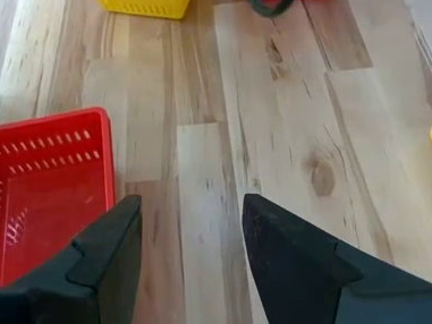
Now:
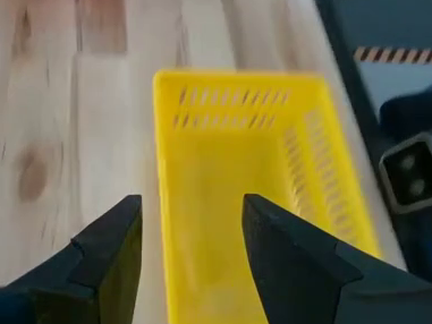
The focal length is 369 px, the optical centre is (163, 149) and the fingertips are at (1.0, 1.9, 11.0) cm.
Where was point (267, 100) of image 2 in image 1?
out of view
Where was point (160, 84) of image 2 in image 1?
out of view
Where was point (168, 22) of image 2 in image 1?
[402, 30]
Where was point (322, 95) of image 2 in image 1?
out of view
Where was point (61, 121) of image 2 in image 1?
[332, 129]
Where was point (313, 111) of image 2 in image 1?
out of view
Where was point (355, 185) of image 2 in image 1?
out of view
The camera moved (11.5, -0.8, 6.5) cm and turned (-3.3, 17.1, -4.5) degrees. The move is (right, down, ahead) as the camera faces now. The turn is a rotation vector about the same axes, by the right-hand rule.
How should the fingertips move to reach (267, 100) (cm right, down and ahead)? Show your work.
Same point in image 1: out of view, so can't triangulate
Estimated depth ≈ 24.1 cm
Right of the camera = (x − centre x) × depth ÷ focal length = (267 − 163) × 24.1 ÷ 369 = 6.8 cm
Down from the camera = (y − centre y) × depth ÷ focal length = (100 − 149) × 24.1 ÷ 369 = -3.2 cm
From the fingertips = (right, down, depth) − fingertips = (6.8, -3.2, 24.1) − (1.0, 1.9, 11.0) = (5.8, -5.1, 13.1) cm
Is that point where the fingertips would close? no
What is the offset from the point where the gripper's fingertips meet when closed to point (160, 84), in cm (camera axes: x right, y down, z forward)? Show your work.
Same point in image 1: out of view, so can't triangulate
Estimated depth ≈ 21.4 cm
Right of the camera = (x − centre x) × depth ÷ focal length = (160 − 163) × 21.4 ÷ 369 = -0.2 cm
Down from the camera = (y − centre y) × depth ÷ focal length = (84 − 149) × 21.4 ÷ 369 = -3.8 cm
From the fingertips = (right, down, depth) − fingertips = (-0.2, -3.8, 21.4) − (1.0, 1.9, 11.0) = (-1.2, -5.7, 10.4) cm
Is that point where the fingertips would close? no
